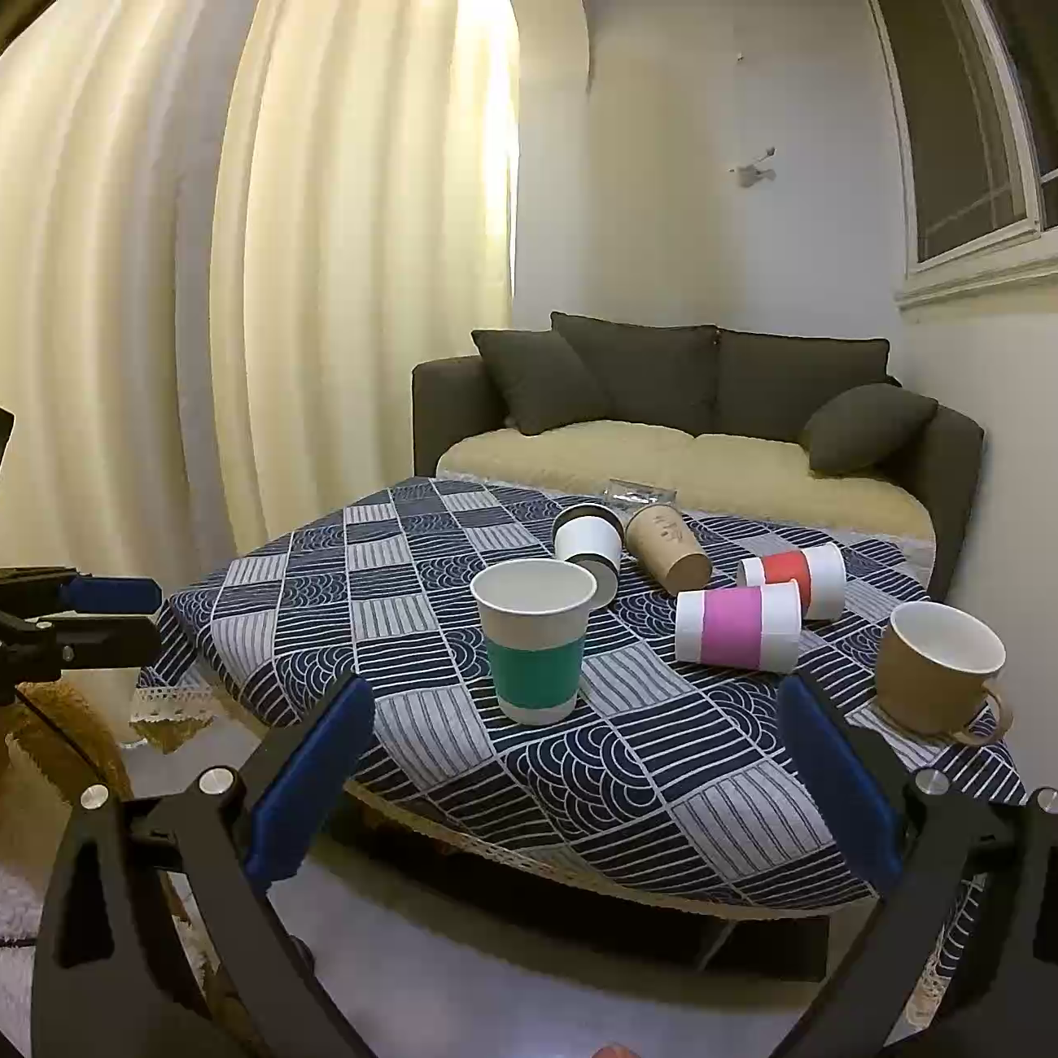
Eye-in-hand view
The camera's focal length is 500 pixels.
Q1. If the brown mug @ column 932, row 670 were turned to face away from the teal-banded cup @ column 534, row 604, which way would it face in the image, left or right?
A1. right

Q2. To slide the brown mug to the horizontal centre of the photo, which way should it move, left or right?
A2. left

